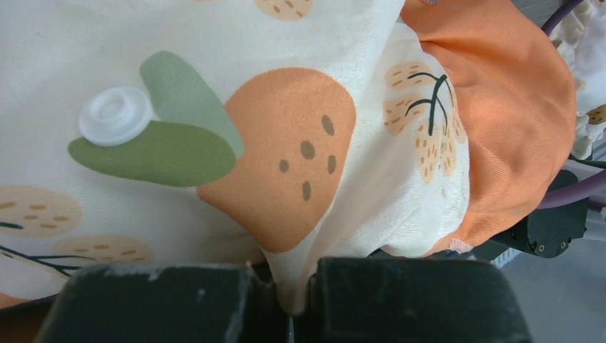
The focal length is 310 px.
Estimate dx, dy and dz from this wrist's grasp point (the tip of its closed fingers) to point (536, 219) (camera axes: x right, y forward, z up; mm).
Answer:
(140, 30, -10)

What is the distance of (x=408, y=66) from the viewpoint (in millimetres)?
106

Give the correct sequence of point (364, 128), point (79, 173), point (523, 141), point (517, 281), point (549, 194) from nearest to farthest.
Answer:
point (79, 173), point (364, 128), point (523, 141), point (549, 194), point (517, 281)

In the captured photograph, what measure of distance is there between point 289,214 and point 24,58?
2.78 inches

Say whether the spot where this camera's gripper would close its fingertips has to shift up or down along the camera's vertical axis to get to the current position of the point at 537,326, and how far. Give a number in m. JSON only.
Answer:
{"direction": "down", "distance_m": 0.237}

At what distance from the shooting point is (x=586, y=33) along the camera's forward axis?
0.413m

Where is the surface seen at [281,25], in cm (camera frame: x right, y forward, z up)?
(-0.6, 8.3, 4.0)

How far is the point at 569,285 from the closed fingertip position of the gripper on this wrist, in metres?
0.651

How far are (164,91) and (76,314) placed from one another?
0.181ft

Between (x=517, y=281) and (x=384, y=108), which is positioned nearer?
(x=384, y=108)

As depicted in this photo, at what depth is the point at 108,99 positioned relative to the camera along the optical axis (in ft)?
0.228

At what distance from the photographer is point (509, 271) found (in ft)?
1.493

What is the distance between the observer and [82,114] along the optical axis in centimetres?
6.9

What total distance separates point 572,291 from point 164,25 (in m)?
0.751

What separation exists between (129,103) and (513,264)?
547 mm

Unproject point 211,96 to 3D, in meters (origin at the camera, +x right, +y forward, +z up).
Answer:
(-0.022, 0.075, 0.018)

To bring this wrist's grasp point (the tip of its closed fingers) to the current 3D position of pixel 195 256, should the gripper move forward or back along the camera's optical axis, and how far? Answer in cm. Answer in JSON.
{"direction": "back", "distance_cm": 6.7}

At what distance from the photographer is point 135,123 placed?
2.77 inches

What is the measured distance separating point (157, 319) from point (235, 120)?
0.176 feet

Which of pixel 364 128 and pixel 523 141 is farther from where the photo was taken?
pixel 523 141

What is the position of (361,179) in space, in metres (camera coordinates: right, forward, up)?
(0.018, 0.093, -0.002)

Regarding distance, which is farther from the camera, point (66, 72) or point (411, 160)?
point (411, 160)

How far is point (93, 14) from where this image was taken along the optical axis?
0.073 meters

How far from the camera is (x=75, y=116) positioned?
0.070m

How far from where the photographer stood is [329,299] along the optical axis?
0.104 ft

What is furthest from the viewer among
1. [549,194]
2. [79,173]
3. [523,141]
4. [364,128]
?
[549,194]
